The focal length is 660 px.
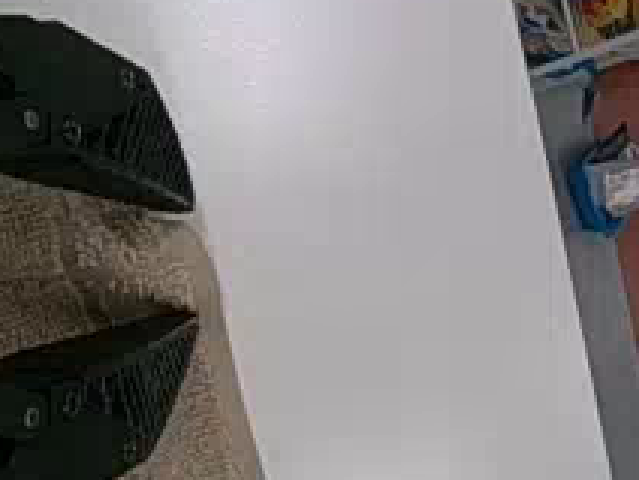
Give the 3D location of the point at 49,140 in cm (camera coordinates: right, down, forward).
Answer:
(-5.3, -2.0, 13.9)

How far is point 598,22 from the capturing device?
116.8cm

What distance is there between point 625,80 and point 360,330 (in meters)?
2.163

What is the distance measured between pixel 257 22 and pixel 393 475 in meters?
0.176

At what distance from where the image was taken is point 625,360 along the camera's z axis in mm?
1858

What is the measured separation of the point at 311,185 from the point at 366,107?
0.147 ft

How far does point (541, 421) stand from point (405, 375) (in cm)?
9.5

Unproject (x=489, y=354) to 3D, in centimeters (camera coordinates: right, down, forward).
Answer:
(7.8, 5.3, 29.0)

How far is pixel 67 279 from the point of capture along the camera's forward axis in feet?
0.610

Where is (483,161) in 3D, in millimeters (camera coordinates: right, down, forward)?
(78, -37, 304)

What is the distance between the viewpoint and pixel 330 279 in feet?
0.796

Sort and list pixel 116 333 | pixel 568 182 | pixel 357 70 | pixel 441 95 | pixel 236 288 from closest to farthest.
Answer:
pixel 116 333 → pixel 236 288 → pixel 357 70 → pixel 441 95 → pixel 568 182

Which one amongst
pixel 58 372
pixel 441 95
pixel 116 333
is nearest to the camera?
pixel 58 372

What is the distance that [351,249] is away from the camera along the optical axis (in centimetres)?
25.1

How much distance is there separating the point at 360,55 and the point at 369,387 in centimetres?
13.1

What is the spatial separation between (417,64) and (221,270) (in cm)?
13.2

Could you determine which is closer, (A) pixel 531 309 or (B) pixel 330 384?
(B) pixel 330 384

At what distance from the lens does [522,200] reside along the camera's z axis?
319 millimetres

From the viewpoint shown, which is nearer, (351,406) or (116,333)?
(116,333)

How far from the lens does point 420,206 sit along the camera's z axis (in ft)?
0.904

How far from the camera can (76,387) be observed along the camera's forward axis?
137 mm

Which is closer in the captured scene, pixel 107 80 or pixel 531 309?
pixel 107 80

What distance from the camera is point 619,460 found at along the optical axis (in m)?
1.767
